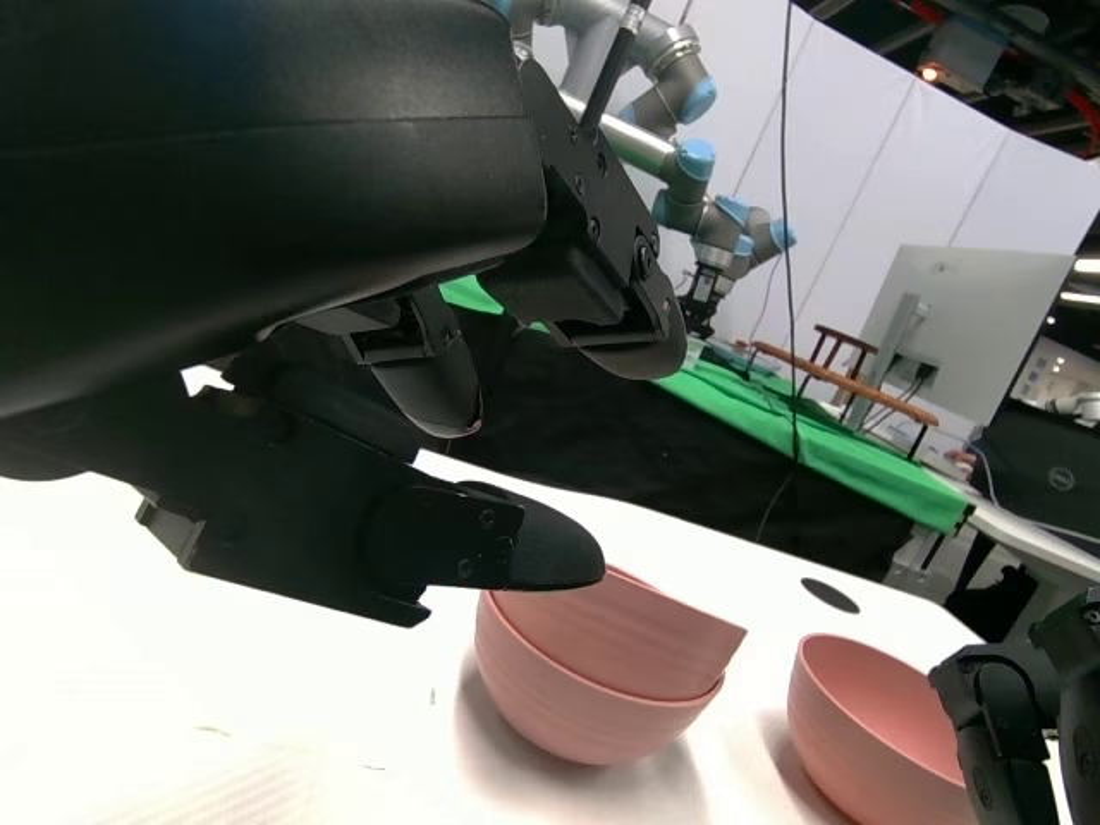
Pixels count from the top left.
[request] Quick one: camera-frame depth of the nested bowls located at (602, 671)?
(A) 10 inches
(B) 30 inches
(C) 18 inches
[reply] (A) 10 inches
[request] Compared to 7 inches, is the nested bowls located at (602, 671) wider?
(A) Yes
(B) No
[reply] (B) No
